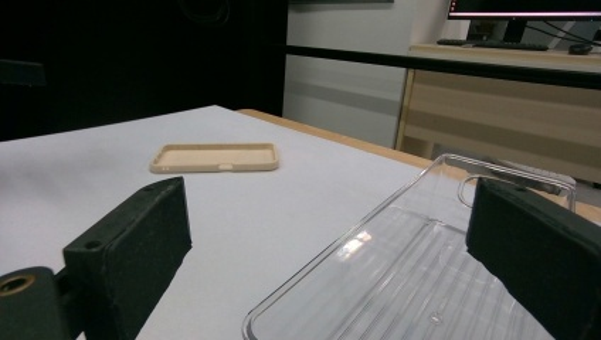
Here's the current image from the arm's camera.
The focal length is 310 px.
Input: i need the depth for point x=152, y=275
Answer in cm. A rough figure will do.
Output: 8
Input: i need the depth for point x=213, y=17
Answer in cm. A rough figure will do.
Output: 147
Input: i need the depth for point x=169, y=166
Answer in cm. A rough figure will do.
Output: 39
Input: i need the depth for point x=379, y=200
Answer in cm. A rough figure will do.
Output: 35
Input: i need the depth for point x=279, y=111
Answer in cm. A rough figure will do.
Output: 169
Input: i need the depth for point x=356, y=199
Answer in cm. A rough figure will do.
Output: 35
